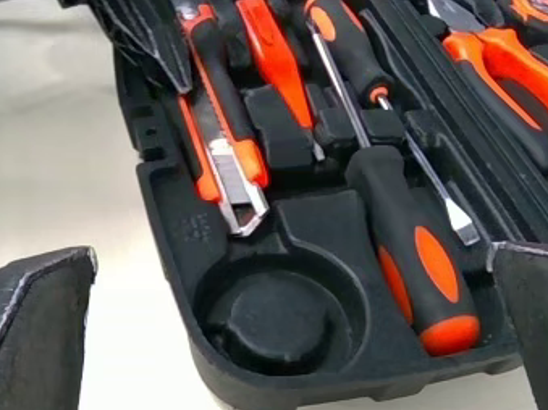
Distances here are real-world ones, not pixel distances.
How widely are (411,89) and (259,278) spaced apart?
126 millimetres

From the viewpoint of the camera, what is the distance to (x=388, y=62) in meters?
0.32

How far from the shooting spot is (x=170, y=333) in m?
0.23

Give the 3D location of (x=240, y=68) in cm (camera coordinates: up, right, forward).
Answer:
(6.5, -1.6, 31.0)

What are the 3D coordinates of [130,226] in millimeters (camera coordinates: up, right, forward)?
(-9, -59, 259)

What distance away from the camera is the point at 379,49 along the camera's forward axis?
0.33 metres

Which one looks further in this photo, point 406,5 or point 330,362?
point 406,5

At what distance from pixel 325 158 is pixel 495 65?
113 millimetres

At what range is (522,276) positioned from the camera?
9.4 centimetres

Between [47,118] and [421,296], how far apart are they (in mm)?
189

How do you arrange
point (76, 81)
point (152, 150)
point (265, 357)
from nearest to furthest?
point (265, 357) → point (152, 150) → point (76, 81)

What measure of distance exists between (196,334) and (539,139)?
0.17m

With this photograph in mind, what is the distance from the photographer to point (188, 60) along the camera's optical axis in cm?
28.4

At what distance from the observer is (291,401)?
193 millimetres

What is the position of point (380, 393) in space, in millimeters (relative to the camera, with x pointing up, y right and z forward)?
(-60, 34, 202)

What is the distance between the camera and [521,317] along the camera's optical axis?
3.76 inches

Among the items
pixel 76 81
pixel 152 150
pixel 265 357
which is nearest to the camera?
pixel 265 357

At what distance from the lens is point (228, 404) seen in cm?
20.9

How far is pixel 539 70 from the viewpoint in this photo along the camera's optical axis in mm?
308

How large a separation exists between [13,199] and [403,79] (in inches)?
7.15

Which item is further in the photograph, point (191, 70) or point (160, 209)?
point (191, 70)

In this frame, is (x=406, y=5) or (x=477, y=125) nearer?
(x=477, y=125)
